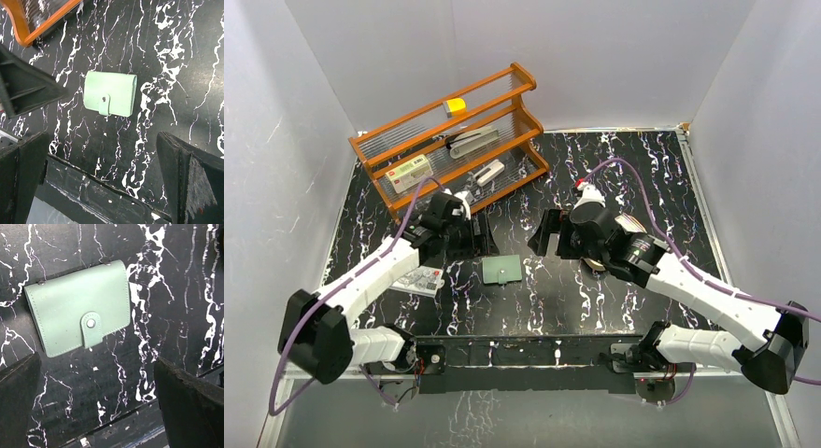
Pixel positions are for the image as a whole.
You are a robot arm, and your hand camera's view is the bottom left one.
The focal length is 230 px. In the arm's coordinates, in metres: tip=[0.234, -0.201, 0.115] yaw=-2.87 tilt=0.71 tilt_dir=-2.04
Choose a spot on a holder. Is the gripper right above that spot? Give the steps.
Holder: at (71, 309)
Going straight down, the gripper lands at: (54, 323)
Error right in the picture ≈ 0.018 m
Error up in the picture ≈ 0.012 m
Picture right, in the arm's axes = (cos(yaw), sin(yaw)) = (cos(-2.87), sin(-2.87)) = (-0.963, -0.268)
Picture up, in the arm's axes = (-sin(yaw), cos(yaw)) = (0.268, -0.963)
Move = error right × picture right + error up × picture up = 0.018 × (-0.963, -0.268) + 0.012 × (0.268, -0.963) = (-0.014, -0.016) m
New position = tip + move = (0.234, -0.201) + (-0.014, -0.016) = (0.220, -0.217) m
Length of the move = √((-0.014)² + (-0.016)²) = 0.021 m
Lined up (within 0.02 m)? 0.021 ≥ 0.02, so no
